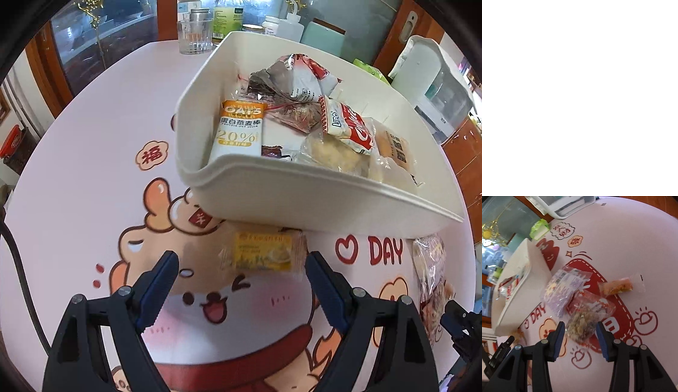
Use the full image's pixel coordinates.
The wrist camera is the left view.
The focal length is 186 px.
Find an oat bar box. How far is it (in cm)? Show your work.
Pixel: (240, 129)
Endpoints: (217, 129), (262, 133)
Apparent size = √((262 - 217)² + (133 - 129)²) = 45 px
True size ≈ 4.1 cm
Depth = focal length · true size / apparent size = 186 · 4.1 / 45 = 16.9 cm
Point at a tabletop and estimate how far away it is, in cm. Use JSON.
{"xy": [89, 126], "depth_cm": 18.4}
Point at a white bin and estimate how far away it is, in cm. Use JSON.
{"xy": [301, 199], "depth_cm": 9.8}
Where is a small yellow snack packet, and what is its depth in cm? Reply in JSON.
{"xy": [262, 251], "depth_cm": 12.3}
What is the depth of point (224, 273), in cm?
13.2
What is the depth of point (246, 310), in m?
0.122
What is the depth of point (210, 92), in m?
0.126
